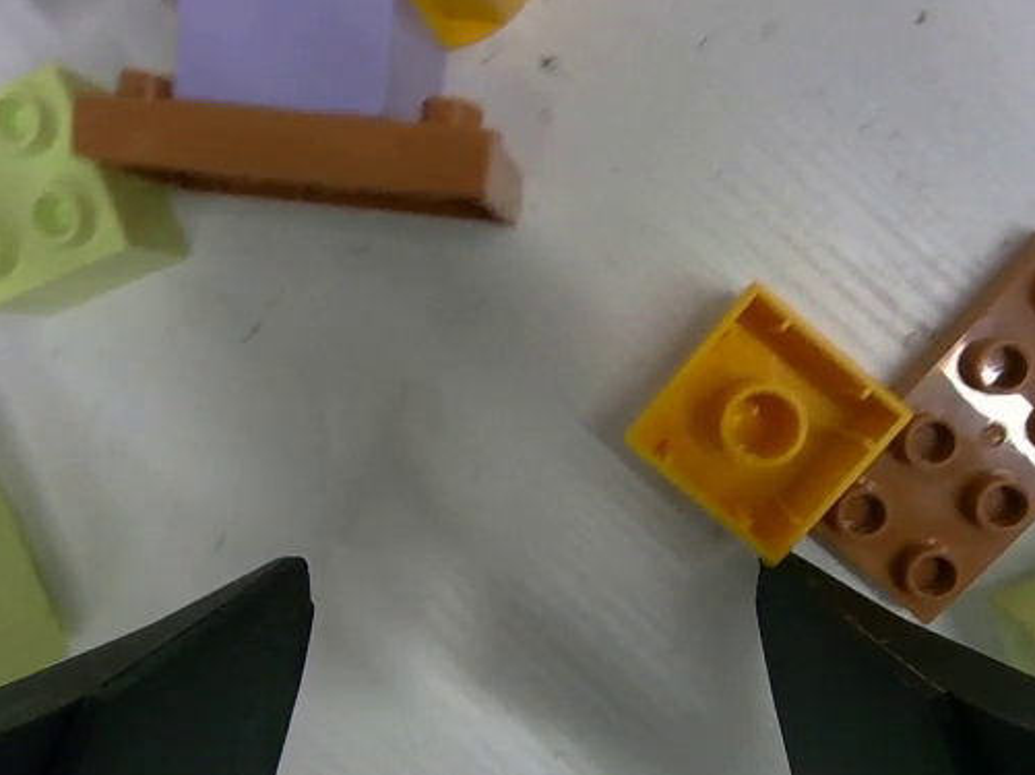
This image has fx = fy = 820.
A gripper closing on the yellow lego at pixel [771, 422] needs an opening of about 31mm.
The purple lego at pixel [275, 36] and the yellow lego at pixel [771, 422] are 92mm apart.
